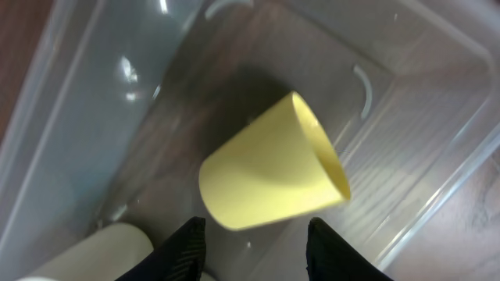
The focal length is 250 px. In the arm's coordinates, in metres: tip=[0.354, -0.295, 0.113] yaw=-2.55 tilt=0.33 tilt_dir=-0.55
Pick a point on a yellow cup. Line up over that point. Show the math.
Yellow cup: pixel (273, 179)
Spot straight below the gripper: (262, 187)
Error right in the picture ≈ 0.006 m
Error up in the picture ≈ 0.006 m
Picture right, in the arm's axes = (cos(yaw), sin(yaw)) = (cos(-2.55), sin(-2.55)) = (-0.830, -0.558)
Picture up, in the arm's axes = (-sin(yaw), cos(yaw)) = (0.558, -0.830)
Move = error right × picture right + error up × picture up = 0.006 × (-0.830, -0.558) + 0.006 × (0.558, -0.830) = (-0.002, -0.008) m
Goal = tip + move = (0.354, -0.295) + (-0.002, -0.008) = (0.352, -0.303) m
Length of the move = √((-0.002)² + (-0.008)²) = 0.008 m
Already lined up (within 0.02 m)? 0.008 < 0.02, so yes
